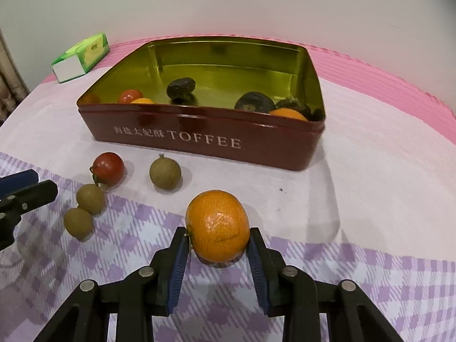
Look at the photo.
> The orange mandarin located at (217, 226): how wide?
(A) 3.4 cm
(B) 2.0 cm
A
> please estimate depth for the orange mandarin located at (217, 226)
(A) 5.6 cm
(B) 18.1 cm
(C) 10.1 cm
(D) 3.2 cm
C
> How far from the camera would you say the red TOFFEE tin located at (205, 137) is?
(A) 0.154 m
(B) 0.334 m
A
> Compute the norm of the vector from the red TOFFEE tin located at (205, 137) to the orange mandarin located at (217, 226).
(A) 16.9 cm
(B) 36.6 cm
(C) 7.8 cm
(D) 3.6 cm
C
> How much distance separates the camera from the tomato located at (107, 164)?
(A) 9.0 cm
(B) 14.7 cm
B
